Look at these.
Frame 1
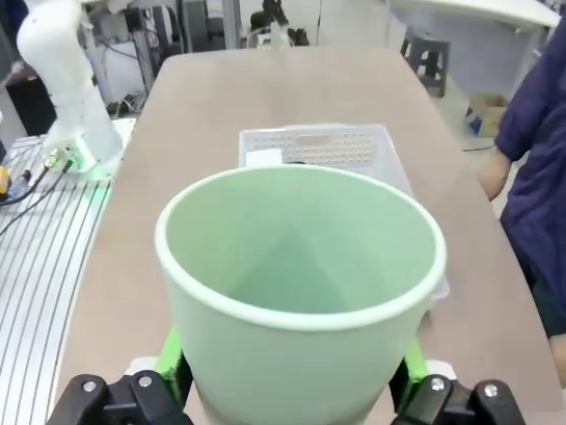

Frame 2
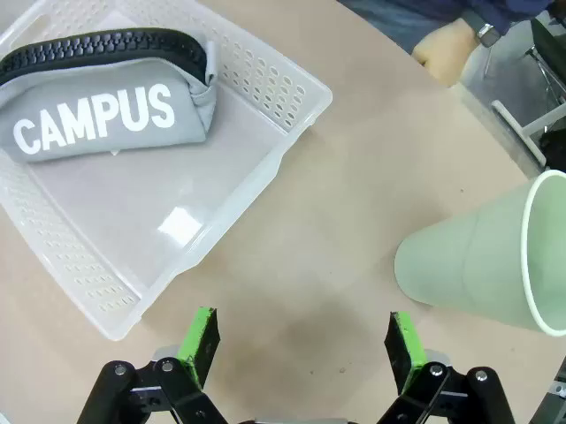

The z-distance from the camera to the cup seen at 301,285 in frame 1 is fourteen centimetres.
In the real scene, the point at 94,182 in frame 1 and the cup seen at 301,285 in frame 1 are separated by sixty-five centimetres, point to point.
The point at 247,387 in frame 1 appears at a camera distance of eight centimetres.
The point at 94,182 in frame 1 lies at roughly sixty-six centimetres from the camera.
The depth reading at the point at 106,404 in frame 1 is eight centimetres.
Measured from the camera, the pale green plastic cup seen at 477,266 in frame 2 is fourteen centimetres away.
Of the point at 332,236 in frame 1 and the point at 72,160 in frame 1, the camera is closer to the point at 332,236 in frame 1.
